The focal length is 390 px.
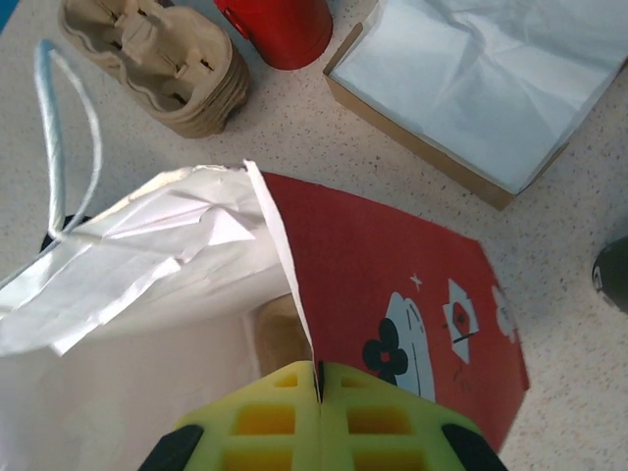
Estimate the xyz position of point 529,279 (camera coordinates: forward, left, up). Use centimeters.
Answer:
(34.2, -19.2, -3.6)

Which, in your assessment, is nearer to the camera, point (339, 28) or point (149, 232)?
point (149, 232)

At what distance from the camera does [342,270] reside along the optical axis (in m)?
0.11

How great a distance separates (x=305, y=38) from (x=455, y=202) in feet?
0.74

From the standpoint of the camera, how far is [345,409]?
6.8 cm

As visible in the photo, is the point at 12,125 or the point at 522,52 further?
the point at 12,125

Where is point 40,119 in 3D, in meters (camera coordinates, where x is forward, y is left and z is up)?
(0.529, 0.382, 0.167)

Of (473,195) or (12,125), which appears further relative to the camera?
(12,125)

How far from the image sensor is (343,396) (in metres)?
0.07

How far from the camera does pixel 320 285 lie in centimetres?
9.7

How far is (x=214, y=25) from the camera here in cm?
36.1

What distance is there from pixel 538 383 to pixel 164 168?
0.45m

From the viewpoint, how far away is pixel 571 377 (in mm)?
324

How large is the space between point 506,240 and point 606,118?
140mm

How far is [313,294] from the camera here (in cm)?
9.4

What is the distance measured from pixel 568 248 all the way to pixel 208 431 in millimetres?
367

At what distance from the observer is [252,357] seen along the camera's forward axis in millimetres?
302

